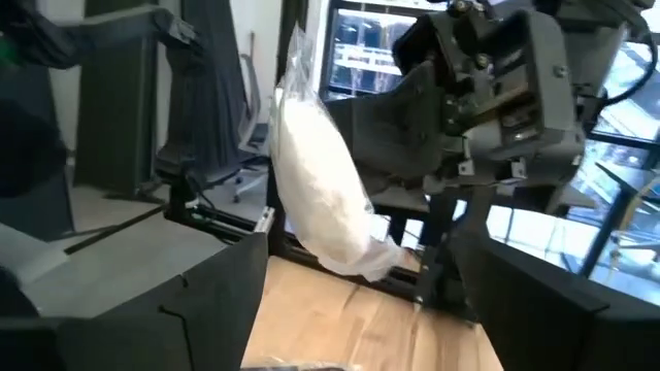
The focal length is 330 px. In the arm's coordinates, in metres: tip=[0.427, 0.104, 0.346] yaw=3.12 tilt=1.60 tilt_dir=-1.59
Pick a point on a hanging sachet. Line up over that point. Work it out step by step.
Hanging sachet: at (321, 196)
Going straight down, the gripper lands: below the image
Gap right in the image ≈ -0.017 m
Gap up in the image ≈ 0.016 m
Image right, in the arm's axes = (cos(yaw), sin(yaw)) = (cos(3.12), sin(3.12)) = (-1.000, 0.022)
Image up, in the arm's axes = (-sin(yaw), cos(yaw)) = (-0.022, -1.000)
Move = gap right · image right + gap up · image up = -0.017 · (-1.000, 0.022) + 0.016 · (-0.022, -1.000) = (0.017, -0.016) m
Target = tip + move = (0.427, 0.104) + (0.017, -0.016) = (0.444, 0.088) m
Distance to move = √(0.017² + (-0.016)²) = 0.023 m
Lined up before the move (within 0.02 m)? 0.023 ≥ 0.02, so no
